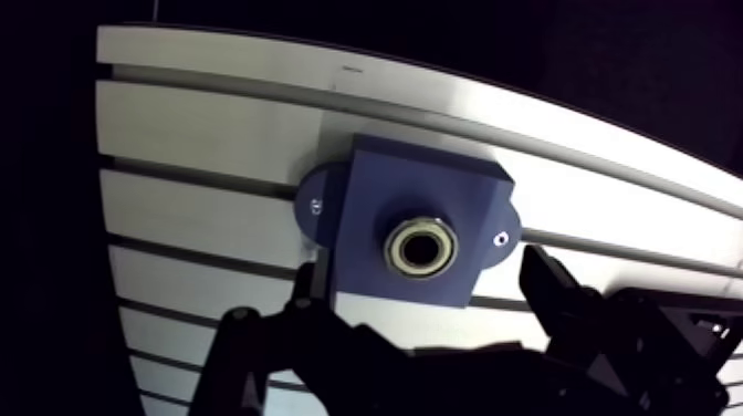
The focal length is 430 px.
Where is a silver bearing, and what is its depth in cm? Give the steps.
Position in the image: (421, 246)
Edges: (384, 247), (457, 247)
Apparent size = 457 - 384 = 73 px
Physical size ≈ 3.4 cm
Distance = focal length × physical size / apparent size = 430 × 3.4 / 73 = 20.0 cm
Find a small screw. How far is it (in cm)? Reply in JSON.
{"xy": [315, 204], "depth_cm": 20.5}
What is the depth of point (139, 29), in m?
0.171
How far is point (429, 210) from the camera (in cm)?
19.1
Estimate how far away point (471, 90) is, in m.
0.189
